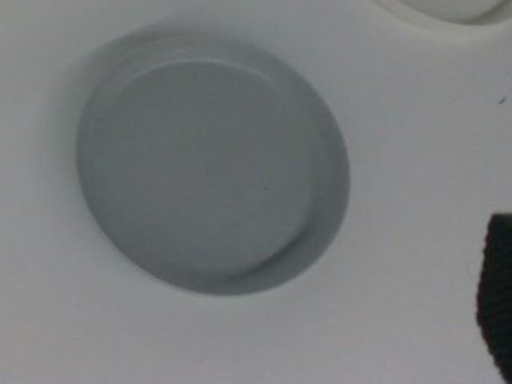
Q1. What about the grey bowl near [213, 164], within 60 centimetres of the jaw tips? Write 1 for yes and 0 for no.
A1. 1

